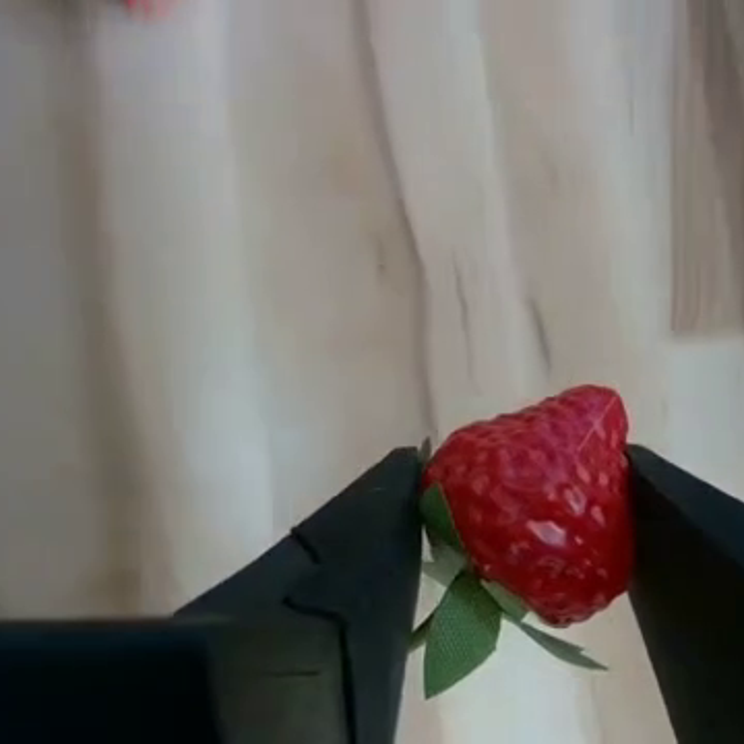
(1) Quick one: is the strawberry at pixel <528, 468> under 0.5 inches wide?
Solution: no
